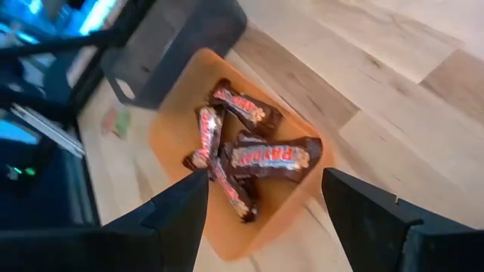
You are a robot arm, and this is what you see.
in the cam frame, jaws up or down toward the orange bucket at 236,238
Reply in plain English.

The gripper, to aim squarely at the orange bucket at 236,238, must move in the image down.

Is the orange bucket at 236,238 left or right of the gripper, and by how much (m)? Reply in plain English.

The sideways correction needed to align the end effector with the orange bucket at 236,238 is 0.020 m left.

Check the distance from my fingertips to the candy at 259,116. In m, please. Reply in plain English.

The distance separating the candy at 259,116 from the fingertips is 0.156 m.

